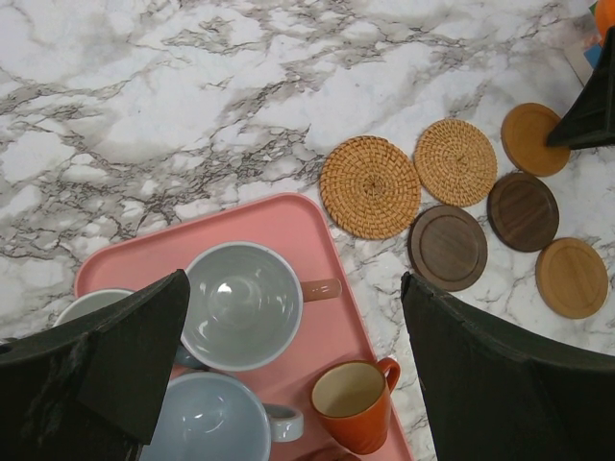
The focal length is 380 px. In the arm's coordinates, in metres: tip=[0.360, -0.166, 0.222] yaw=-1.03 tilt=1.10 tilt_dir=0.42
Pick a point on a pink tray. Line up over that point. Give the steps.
Pink tray: pixel (286, 223)
Spot straight below the gripper: (259, 299)
Error right in the image ~ 0.029 m
Error up in the image ~ 0.074 m
Image right, in the arm's axes = (cos(yaw), sin(yaw)) = (cos(-1.03), sin(-1.03)) = (0.515, -0.857)
Image up, in the arm's axes = (-sin(yaw), cos(yaw)) = (0.857, 0.515)
Move = error right * image right + error up * image up = 0.029 * (0.515, -0.857) + 0.074 * (0.857, 0.515) = (0.078, 0.013) m
New position = tip + move = (0.360, -0.166) + (0.078, 0.013) = (0.438, -0.153) m
Length of the move = sqrt(0.078**2 + 0.013**2) = 0.079 m
Lined up to begin with (within 0.02 m)? 0.079 >= 0.02, so no
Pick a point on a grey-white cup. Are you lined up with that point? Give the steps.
Grey-white cup: pixel (248, 295)
Spot straight below the gripper: (259, 299)
Error right in the image ~ -0.008 m
Error up in the image ~ 0.004 m
Image right, in the arm's axes = (cos(yaw), sin(yaw)) = (cos(-1.03), sin(-1.03)) = (0.515, -0.857)
Image up, in the arm's axes = (-sin(yaw), cos(yaw)) = (0.857, 0.515)
Move = error right * image right + error up * image up = -0.008 * (0.515, -0.857) + 0.004 * (0.857, 0.515) = (-0.001, 0.009) m
New position = tip + move = (0.360, -0.166) + (-0.001, 0.009) = (0.359, -0.157) m
Length of the move = sqrt((-0.001)**2 + 0.009**2) = 0.009 m
Lined up (within 0.02 m)? 0.009 < 0.02, so yes
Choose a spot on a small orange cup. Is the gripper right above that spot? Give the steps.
Small orange cup: pixel (351, 396)
Spot straight below the gripper: (259, 299)
Error right in the image ~ 0.081 m
Error up in the image ~ -0.079 m
Image right, in the arm's axes = (cos(yaw), sin(yaw)) = (cos(-1.03), sin(-1.03)) = (0.515, -0.857)
Image up, in the arm's axes = (-sin(yaw), cos(yaw)) = (0.857, 0.515)
Move = error right * image right + error up * image up = 0.081 * (0.515, -0.857) + (-0.079) * (0.857, 0.515) = (-0.026, -0.110) m
New position = tip + move = (0.360, -0.166) + (-0.026, -0.110) = (0.334, -0.276) m
Length of the move = sqrt((-0.026)**2 + (-0.110)**2) = 0.113 m
Lined up (within 0.02 m)? 0.113 >= 0.02, so no
